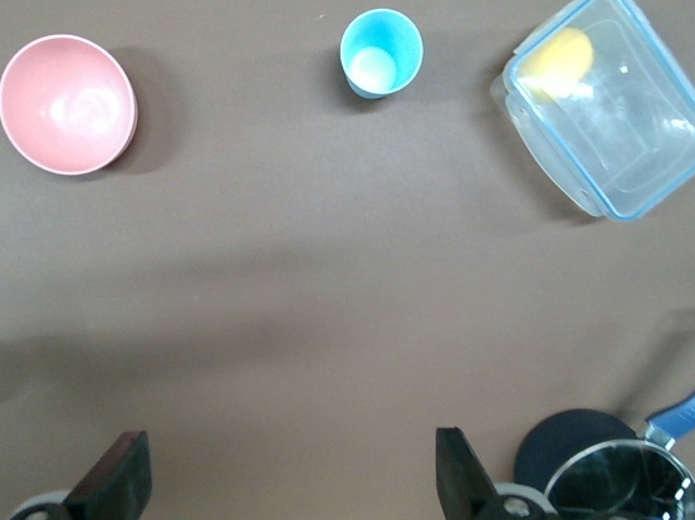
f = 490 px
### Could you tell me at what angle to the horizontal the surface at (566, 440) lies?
85 degrees

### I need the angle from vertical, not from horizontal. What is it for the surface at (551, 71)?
83 degrees

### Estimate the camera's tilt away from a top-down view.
9 degrees

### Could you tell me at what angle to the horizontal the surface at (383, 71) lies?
4 degrees

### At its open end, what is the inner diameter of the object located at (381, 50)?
3 inches

